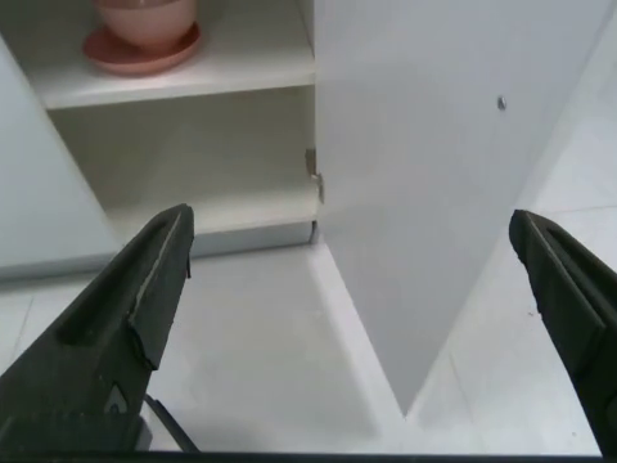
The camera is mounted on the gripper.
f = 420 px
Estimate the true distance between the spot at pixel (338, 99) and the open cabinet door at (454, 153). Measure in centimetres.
A straight line from the spot at pixel (338, 99) to the open cabinet door at (454, 153) would be 25.4 cm long.

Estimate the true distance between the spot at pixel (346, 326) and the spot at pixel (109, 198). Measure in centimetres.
A straight line from the spot at pixel (346, 326) to the spot at pixel (109, 198) would be 51.7 cm long.

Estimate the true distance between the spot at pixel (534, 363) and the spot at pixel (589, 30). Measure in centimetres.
A straight line from the spot at pixel (534, 363) to the spot at pixel (589, 30) would be 68.3 cm long.

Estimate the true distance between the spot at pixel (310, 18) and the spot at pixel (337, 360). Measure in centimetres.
A straight line from the spot at pixel (310, 18) to the spot at pixel (337, 360) would be 55.2 cm long.

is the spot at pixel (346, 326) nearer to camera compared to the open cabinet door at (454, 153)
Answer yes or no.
no

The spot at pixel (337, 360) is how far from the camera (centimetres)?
The depth of the spot at pixel (337, 360) is 74.5 cm.

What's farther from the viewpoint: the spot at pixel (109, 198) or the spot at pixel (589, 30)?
Between the spot at pixel (109, 198) and the spot at pixel (589, 30), the greater distance from the camera belongs to the spot at pixel (109, 198).

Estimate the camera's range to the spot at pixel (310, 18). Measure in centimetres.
From where the picture was taken, the spot at pixel (310, 18) is about 59.7 cm away.

